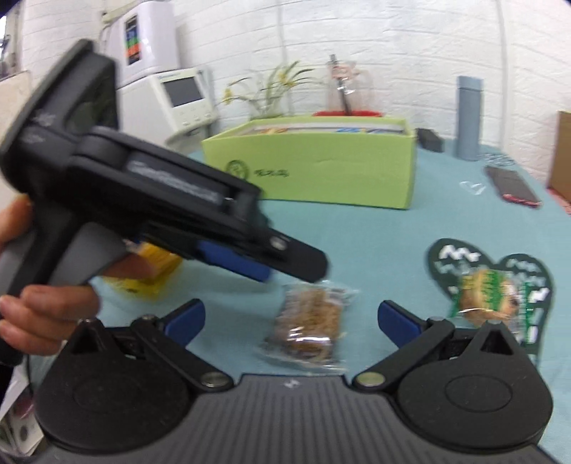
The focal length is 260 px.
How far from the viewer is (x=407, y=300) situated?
18.9 cm

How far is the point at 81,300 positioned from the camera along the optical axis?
9.7 centimetres

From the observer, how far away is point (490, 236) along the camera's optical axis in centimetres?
24.3

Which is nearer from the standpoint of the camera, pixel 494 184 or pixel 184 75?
pixel 494 184

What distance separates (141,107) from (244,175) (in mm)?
633

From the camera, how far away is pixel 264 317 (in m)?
0.19

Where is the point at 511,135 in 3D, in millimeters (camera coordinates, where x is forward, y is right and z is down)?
(551, 648, -301)

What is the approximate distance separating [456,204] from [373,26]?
60.1 cm

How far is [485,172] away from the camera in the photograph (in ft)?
1.34

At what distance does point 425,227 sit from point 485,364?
0.24m

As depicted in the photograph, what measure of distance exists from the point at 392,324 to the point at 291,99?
0.81 metres

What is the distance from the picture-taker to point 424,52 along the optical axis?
543 millimetres

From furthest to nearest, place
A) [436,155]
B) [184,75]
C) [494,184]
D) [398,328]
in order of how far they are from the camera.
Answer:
[184,75], [436,155], [494,184], [398,328]

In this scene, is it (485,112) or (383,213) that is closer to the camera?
(383,213)

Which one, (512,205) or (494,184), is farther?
(494,184)

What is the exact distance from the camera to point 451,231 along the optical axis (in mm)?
259

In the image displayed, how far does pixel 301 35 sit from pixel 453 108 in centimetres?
50.0

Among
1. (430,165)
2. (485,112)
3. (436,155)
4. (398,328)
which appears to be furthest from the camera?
(485,112)

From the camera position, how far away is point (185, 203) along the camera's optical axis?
81mm

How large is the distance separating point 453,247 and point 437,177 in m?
0.21

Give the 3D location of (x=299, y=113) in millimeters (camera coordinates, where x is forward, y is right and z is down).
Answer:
(785, 17, -391)

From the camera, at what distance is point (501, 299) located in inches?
5.83

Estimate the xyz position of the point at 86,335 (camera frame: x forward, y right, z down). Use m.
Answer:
(0.063, -0.069, 0.033)
